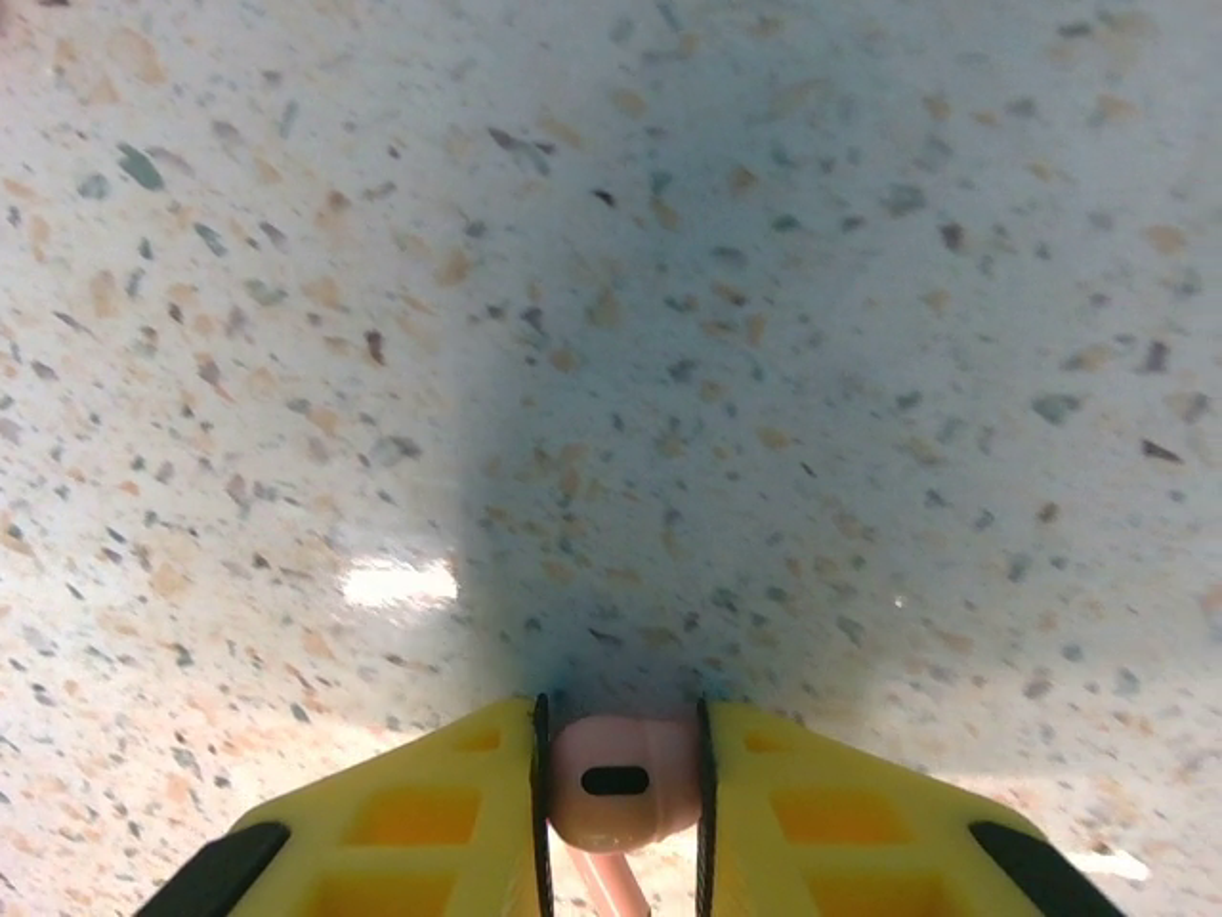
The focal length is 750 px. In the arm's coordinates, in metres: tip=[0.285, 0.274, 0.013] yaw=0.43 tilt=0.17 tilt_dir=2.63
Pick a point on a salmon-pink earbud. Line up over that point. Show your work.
Salmon-pink earbud: pixel (615, 774)
Spot straight below the gripper: (624, 743)
Gap right in the picture ~ 0.000 m
Gap up in the picture ~ 0.004 m
Picture right, in the arm's axes = (cos(yaw), sin(yaw)) = (cos(0.43), sin(0.43)) = (0.909, 0.417)
Picture up, in the arm's axes = (-sin(yaw), cos(yaw)) = (-0.417, 0.909)
Move = gap right * picture right + gap up * picture up = 0.000 * (0.909, 0.417) + 0.004 * (-0.417, 0.909) = (-0.002, 0.004) m
New position = tip + move = (0.285, 0.274) + (-0.002, 0.004) = (0.283, 0.278) m
Length of the move = sqrt((-0.002)**2 + 0.004**2) = 0.004 m
Lined up to begin with (within 0.02 m)? 0.004 < 0.02, so yes
